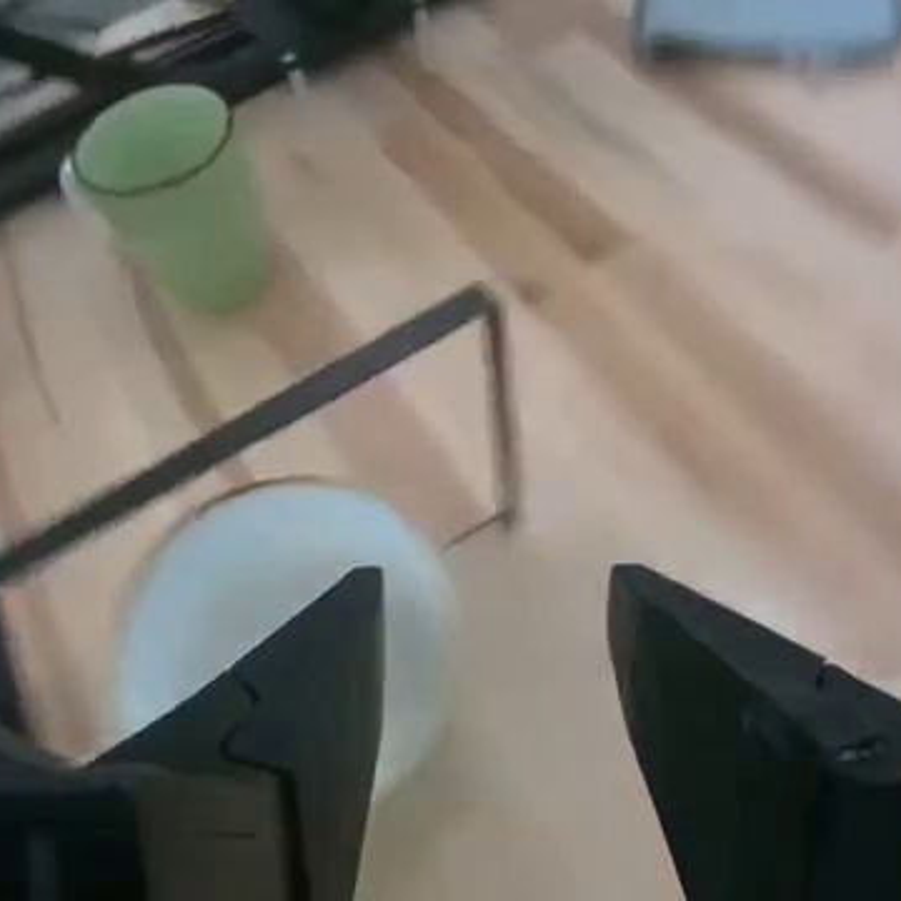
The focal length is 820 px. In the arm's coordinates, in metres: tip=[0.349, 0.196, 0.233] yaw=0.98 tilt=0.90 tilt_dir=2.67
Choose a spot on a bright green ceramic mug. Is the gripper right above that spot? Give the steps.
Bright green ceramic mug: pixel (156, 173)
Going straight down, the gripper lands at: (537, 811)
Gap right in the image: about -0.173 m
Gap up in the image: about 0.299 m
Image right, in the arm's axes = (cos(yaw), sin(yaw)) = (cos(0.98), sin(0.98)) = (0.557, 0.830)
Image up, in the arm's axes = (-sin(yaw), cos(yaw)) = (-0.830, 0.557)
Move = gap right * image right + gap up * image up = -0.173 * (0.557, 0.830) + 0.299 * (-0.830, 0.557) = (-0.345, 0.023) m
Target = tip + move = (0.349, 0.196) + (-0.345, 0.023) = (0.004, 0.219) m
Length of the move = sqrt((-0.345)^2 + 0.023^2) = 0.346 m
Lined up (within 0.02 m)? 0.346 >= 0.02, so no
